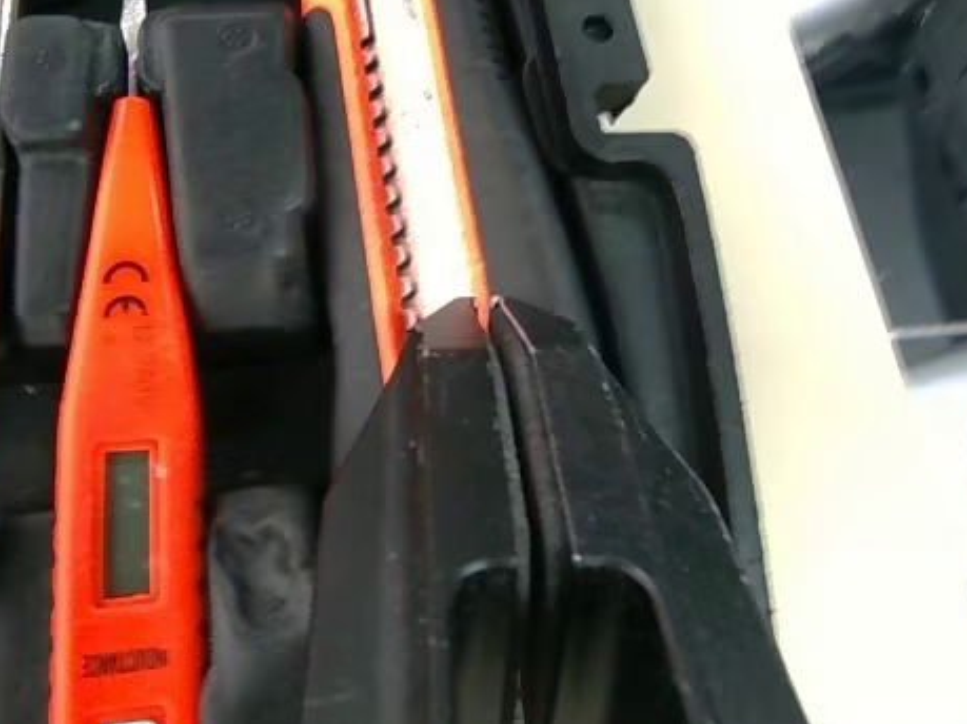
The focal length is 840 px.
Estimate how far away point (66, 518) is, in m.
0.098
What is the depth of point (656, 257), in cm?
11.4
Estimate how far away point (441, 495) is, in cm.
6.3
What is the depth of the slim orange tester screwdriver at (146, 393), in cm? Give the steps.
Real span ~ 1.6 cm
Opposite edges: (63, 391), (196, 395)
Apparent span = sqrt((196 - 63)**2 + (395 - 391)**2) = 133 px
Depth = focal length * real span / apparent span = 840 * 1.6 / 133 = 10.1 cm
